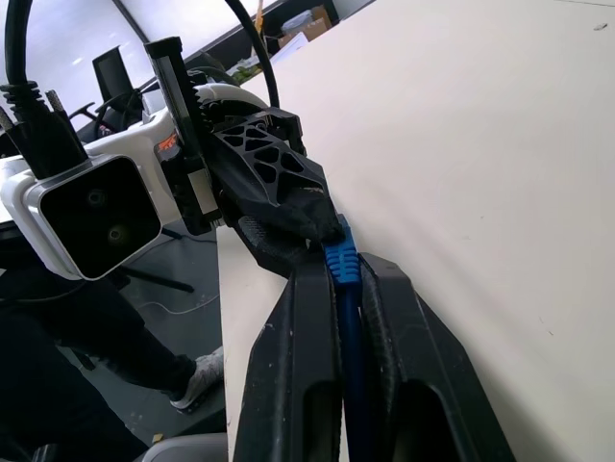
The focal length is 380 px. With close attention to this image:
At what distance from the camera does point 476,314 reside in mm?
182

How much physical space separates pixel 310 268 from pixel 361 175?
23.1 centimetres

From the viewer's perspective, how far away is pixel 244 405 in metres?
0.059

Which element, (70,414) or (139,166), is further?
(70,414)

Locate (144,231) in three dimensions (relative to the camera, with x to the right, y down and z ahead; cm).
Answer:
(-6.9, 0.0, 16.6)

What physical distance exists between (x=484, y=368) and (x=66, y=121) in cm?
20.2

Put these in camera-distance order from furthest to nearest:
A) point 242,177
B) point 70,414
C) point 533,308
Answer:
point 70,414 > point 533,308 > point 242,177

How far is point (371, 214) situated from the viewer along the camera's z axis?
0.875ft

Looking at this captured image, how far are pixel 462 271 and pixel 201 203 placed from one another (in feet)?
0.454

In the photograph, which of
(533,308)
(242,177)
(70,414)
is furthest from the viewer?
(70,414)

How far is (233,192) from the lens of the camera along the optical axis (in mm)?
127

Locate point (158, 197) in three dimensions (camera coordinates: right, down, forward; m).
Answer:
(-0.068, -0.016, 0.179)

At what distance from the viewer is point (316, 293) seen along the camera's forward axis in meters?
0.073

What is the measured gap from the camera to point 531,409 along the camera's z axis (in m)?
0.146

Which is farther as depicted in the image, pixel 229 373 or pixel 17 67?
pixel 229 373

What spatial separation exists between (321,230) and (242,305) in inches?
7.26

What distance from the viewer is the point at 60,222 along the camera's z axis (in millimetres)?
143

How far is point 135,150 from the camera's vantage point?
175 mm

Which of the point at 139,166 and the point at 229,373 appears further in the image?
the point at 229,373

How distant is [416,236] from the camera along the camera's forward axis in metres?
0.234

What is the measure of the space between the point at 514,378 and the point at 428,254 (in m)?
0.081

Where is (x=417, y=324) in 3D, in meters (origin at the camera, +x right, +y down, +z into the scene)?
(0.020, 0.016, 0.066)

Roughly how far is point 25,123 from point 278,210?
10.5cm
